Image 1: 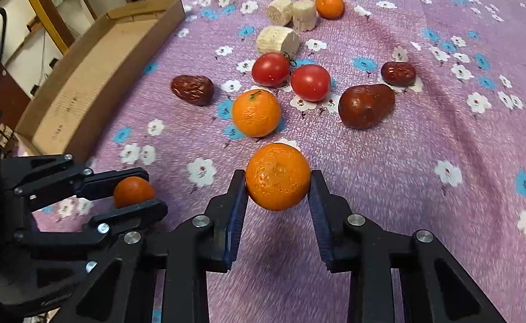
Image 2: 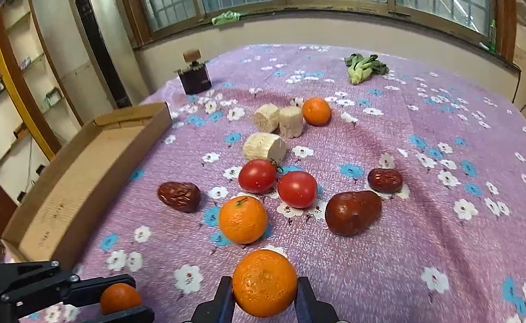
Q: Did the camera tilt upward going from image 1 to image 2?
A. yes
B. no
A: A
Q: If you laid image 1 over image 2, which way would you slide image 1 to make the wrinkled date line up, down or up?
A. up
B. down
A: B
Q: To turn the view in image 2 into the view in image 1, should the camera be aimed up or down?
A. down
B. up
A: A
